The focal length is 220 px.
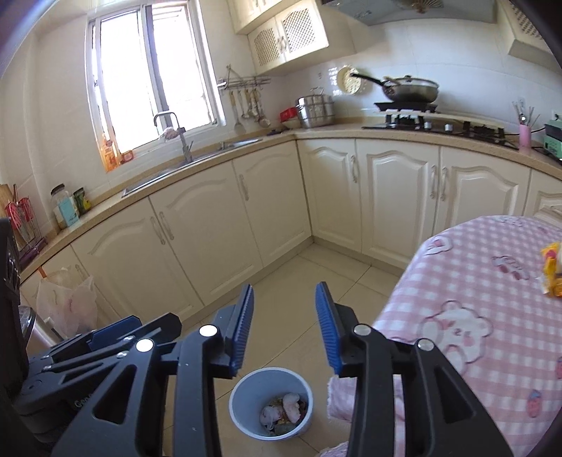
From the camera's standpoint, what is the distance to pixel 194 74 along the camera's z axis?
50.66 inches

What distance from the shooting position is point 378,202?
989 mm

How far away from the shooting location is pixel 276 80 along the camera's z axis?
155.8cm

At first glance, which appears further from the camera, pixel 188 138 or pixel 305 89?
pixel 305 89

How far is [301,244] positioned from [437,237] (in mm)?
1228

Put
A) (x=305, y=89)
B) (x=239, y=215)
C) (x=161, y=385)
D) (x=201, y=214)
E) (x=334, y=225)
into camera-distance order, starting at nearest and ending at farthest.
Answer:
(x=161, y=385)
(x=201, y=214)
(x=239, y=215)
(x=334, y=225)
(x=305, y=89)

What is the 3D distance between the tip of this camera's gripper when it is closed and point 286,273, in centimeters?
123.2

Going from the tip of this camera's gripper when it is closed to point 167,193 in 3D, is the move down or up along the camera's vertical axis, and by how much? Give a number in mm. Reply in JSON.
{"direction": "up", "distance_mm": 216}

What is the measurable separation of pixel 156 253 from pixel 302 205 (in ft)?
3.014

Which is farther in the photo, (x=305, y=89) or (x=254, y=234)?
(x=305, y=89)

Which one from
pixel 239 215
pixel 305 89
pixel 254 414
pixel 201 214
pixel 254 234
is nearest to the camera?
pixel 254 414

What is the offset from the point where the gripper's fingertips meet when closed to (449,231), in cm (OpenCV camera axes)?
(26.4, -4.2, 14.4)

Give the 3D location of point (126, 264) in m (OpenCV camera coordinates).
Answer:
(-0.696, 0.129, 0.771)

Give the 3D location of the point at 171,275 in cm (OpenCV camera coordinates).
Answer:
(-54.1, 19.7, 93.9)

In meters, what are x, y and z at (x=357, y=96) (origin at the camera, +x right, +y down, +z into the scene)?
(0.530, -0.998, 1.260)

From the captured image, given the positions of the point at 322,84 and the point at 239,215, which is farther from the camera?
the point at 322,84

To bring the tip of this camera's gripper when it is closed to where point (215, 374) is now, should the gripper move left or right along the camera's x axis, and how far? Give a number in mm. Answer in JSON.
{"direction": "left", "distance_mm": 26}

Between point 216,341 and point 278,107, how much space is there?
1958mm

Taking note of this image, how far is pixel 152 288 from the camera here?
88.4 cm

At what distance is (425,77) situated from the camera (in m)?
0.832

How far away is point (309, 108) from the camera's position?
4.321ft

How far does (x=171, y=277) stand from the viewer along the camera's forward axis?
0.940 meters

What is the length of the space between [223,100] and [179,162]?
23.03 inches

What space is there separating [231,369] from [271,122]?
1895 mm

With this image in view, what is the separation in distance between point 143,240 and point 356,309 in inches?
41.63

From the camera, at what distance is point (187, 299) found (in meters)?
1.031

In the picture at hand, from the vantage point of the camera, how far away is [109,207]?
2.173 ft
